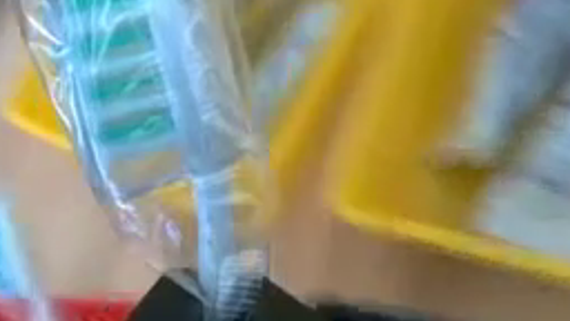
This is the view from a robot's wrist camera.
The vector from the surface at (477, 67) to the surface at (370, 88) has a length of 5.7 centimetres.
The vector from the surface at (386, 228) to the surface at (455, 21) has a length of 10.8 centimetres.
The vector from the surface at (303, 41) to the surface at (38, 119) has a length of 11.2 centimetres.
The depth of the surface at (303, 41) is 30.1 centimetres.
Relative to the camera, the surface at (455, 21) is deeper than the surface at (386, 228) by 7.3 centimetres.
